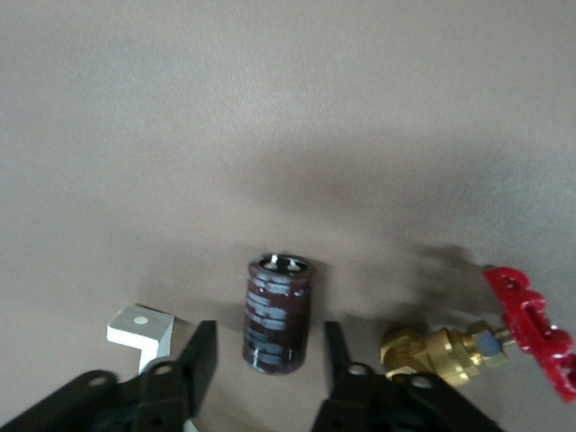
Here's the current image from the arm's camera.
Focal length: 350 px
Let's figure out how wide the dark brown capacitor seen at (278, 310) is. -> approximately 0.028 m
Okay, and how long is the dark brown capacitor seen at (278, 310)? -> approximately 0.053 m
